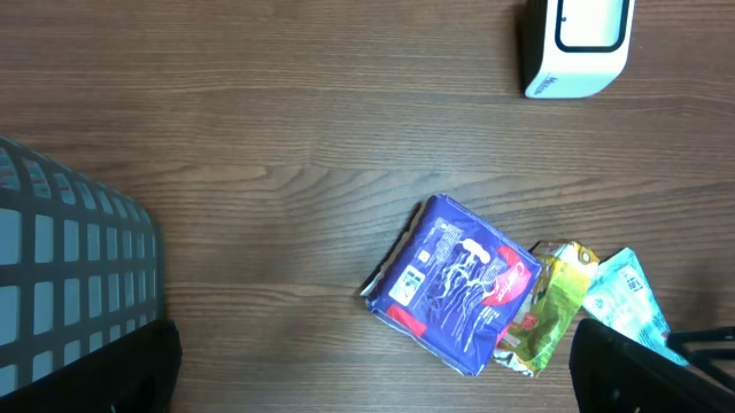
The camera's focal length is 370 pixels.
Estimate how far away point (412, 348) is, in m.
0.390
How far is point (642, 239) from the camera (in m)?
0.419
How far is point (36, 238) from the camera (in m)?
0.192
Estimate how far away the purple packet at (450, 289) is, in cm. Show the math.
Physical size ≈ 12.5 cm
Edges: (416, 340), (492, 227)
Size in pixels = sqrt((492 - 416)^2 + (340 - 227)^2) = 136 px
Depth = focal length * physical size / size in pixels = 370 * 12.5 / 136 = 34.0 cm
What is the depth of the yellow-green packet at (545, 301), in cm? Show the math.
Physical size ≈ 13.3 cm
Edges: (516, 369), (572, 241)
Size in pixels = sqrt((572 - 516)^2 + (369 - 241)^2) = 140 px
Depth = focal length * physical size / size in pixels = 370 * 13.3 / 140 = 35.1 cm
